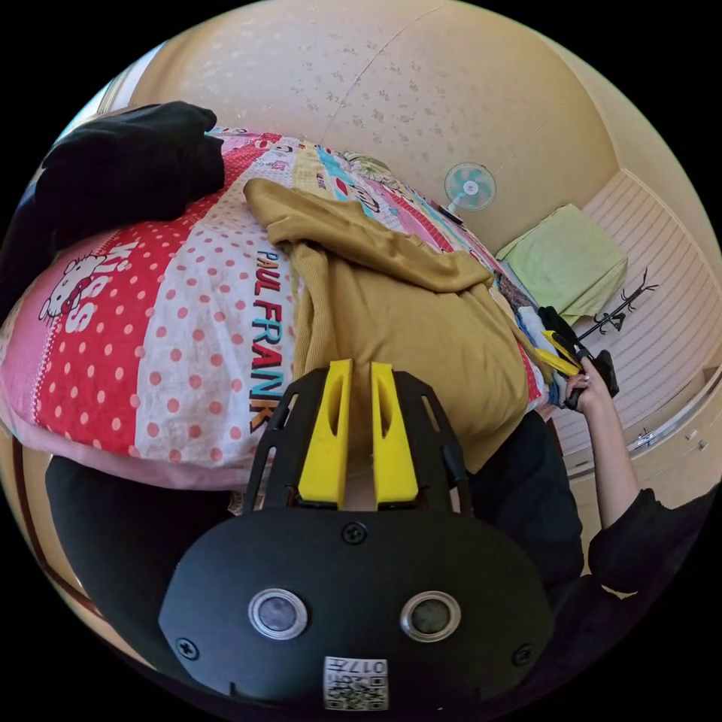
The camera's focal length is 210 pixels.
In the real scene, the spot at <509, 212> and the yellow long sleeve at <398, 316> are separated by 242 cm, point to point.
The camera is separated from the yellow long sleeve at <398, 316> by 25 cm.
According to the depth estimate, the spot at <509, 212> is 148 cm from the camera.
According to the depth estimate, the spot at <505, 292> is 76 cm from the camera.
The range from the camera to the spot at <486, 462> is 42 cm.
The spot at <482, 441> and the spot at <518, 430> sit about 13 cm from each other.
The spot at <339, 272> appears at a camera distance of 23 cm.
